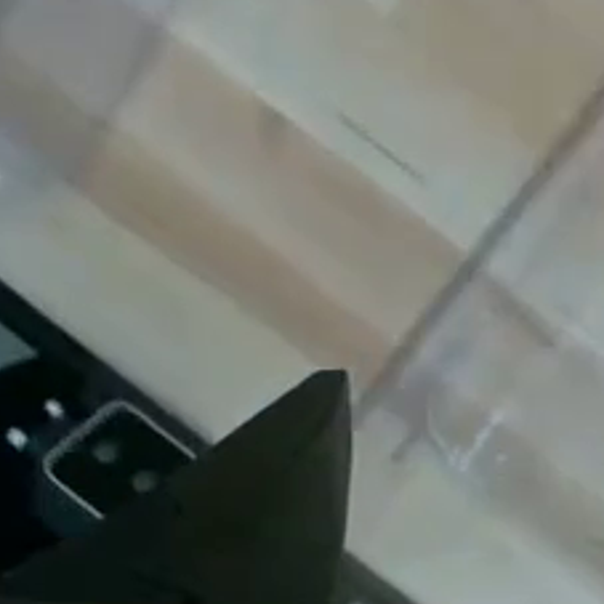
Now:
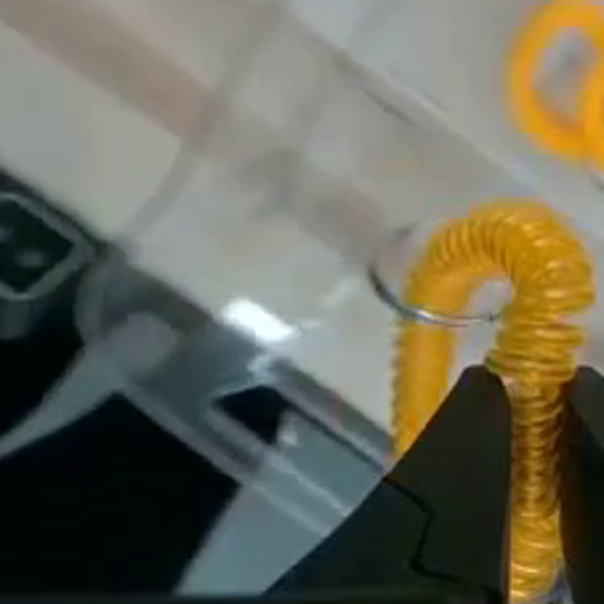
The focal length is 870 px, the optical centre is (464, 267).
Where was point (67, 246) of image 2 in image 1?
[182, 462]
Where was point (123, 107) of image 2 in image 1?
[251, 324]
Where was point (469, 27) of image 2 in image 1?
out of view
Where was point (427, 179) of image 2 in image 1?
[591, 423]
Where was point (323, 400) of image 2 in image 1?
out of view
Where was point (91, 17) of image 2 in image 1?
[222, 231]
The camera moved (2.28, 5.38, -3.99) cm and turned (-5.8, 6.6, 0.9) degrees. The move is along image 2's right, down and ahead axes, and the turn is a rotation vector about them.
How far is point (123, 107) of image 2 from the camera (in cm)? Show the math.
Same point in image 1: (251, 324)
Lens distortion: small
With the camera's turn undone = (251, 324) rotated by (5.8, -6.6, -0.9) degrees = (142, 240)
Parallax in y = 240 - 107 = 133 px
Pixels from centre = 240 - 267 = -27 px
Depth = (focal length * move down - pixels from centre * move ahead) / parallax = (870 * 5.38 - (-27) * (-3.99)) / 133 = (4680.6 - 107.73) / 133 = 4572.87 / 133 = 34.4 cm
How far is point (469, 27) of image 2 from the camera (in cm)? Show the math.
Same point in image 1: out of view, so can't triangulate
Estimated depth ≈ 29.1 cm
